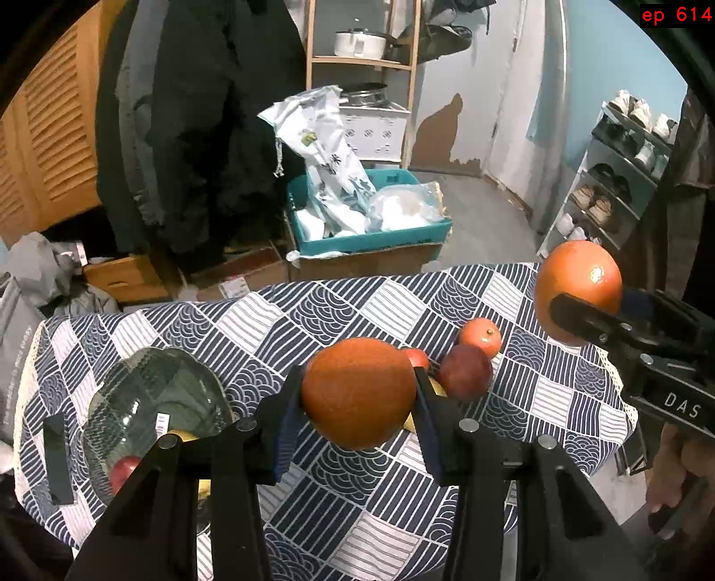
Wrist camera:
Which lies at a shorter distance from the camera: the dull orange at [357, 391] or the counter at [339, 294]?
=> Of the counter at [339, 294] and the dull orange at [357, 391], the one nearer the lens is the dull orange.
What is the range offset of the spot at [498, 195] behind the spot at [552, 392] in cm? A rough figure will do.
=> The depth gap between the spot at [552, 392] and the farther spot at [498, 195] is 123 centimeters.
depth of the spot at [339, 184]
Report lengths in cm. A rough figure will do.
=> The spot at [339, 184] sits 54 centimeters from the camera.
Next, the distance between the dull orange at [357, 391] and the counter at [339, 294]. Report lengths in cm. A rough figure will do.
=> The distance from the dull orange at [357, 391] to the counter at [339, 294] is 30 centimeters.
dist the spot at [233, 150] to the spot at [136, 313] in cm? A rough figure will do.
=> The Euclidean distance from the spot at [233, 150] to the spot at [136, 313] measures 40 centimeters.
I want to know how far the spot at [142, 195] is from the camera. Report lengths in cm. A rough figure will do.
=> From where the picture was taken, the spot at [142, 195] is about 43 centimeters away.
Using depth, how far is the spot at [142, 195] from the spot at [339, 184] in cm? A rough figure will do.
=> The real-world distance between the spot at [142, 195] and the spot at [339, 184] is approximately 44 centimeters.
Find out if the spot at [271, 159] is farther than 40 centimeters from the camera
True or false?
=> True.
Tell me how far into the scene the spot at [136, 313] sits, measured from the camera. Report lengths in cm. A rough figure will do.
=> Measured from the camera, the spot at [136, 313] is 33 centimeters away.
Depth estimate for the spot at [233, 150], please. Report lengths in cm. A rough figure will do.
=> The spot at [233, 150] sits 50 centimeters from the camera.
